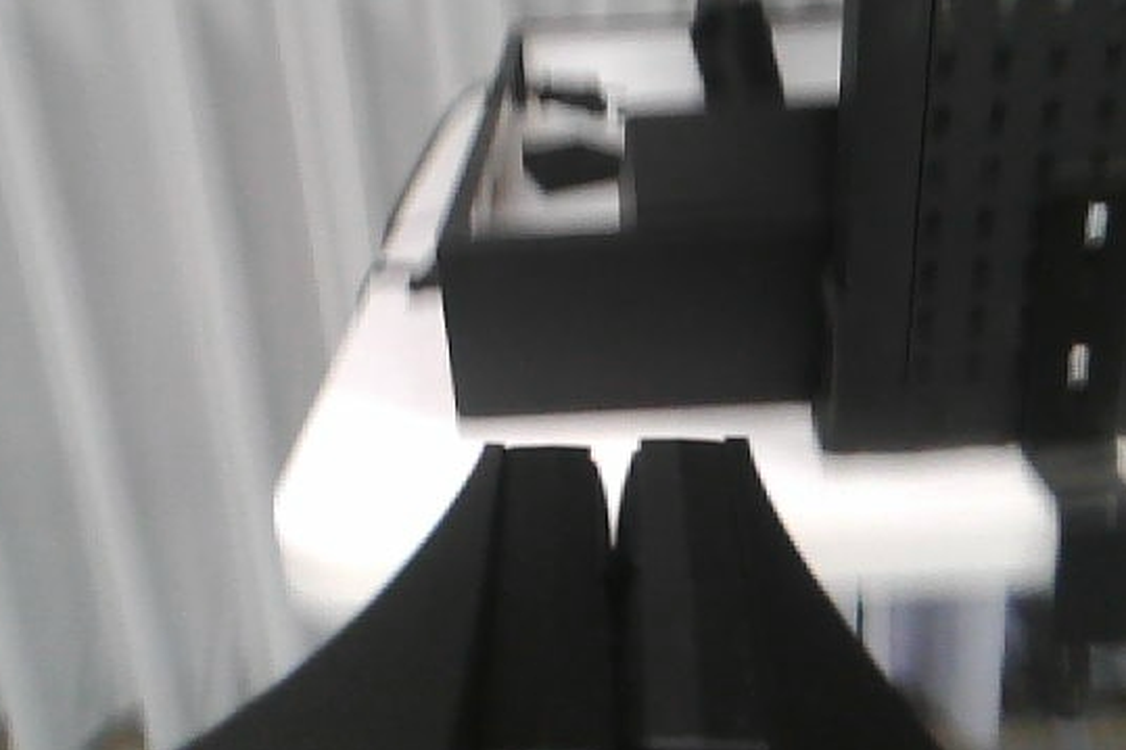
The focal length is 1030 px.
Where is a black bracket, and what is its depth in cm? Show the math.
Location: (1089, 230)
Edges: (1078, 193), (1096, 644)
Size in the image = sqrt((1096 - 1078)^2 + (644 - 193)^2) = 451 px
Actual size: about 14.2 cm
Distance = focal length * actual size / size in the image = 1030 * 14.2 / 451 = 32.4 cm
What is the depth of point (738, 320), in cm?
35.3
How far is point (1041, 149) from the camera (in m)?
0.30
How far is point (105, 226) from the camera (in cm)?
107.7
